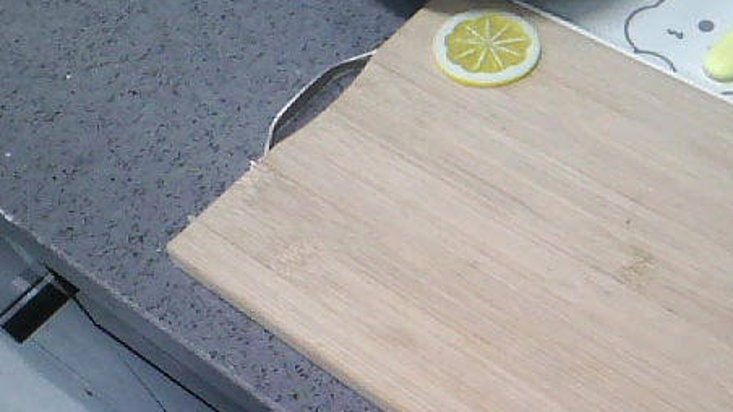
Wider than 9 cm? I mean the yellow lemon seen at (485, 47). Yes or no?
No

